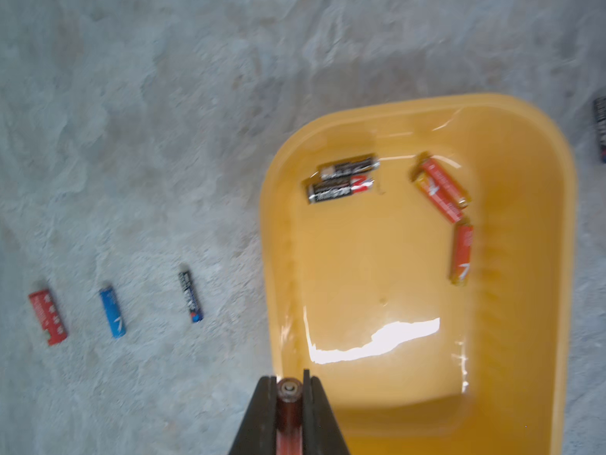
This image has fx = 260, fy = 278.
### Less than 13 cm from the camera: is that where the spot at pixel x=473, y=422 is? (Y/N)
N

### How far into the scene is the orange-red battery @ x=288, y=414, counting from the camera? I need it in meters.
I'd estimate 0.077 m.

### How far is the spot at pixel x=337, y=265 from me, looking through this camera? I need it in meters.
Its depth is about 0.208 m.

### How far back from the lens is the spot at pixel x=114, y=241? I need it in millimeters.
Roughly 218 mm from the viewpoint.

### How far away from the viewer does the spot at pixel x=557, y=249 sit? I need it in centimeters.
I'd say 15.7 cm.

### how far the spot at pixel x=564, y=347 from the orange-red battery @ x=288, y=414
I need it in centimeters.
Roughly 18.1 cm.

